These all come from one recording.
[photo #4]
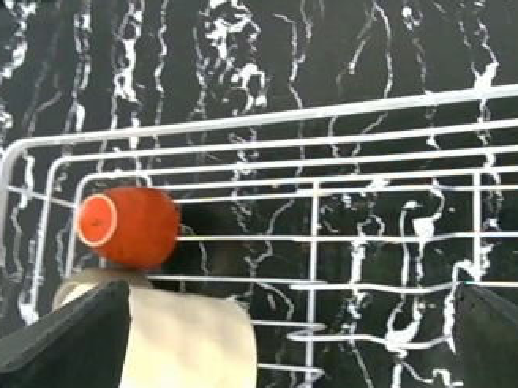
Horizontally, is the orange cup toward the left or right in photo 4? left
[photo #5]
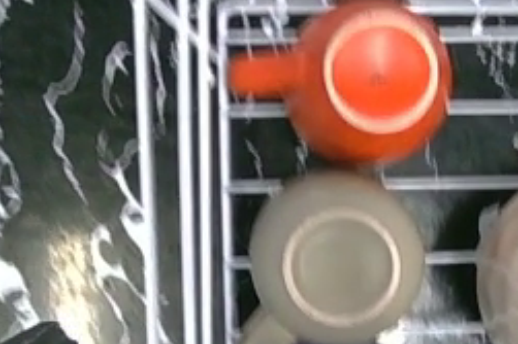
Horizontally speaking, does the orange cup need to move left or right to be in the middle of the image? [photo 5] left
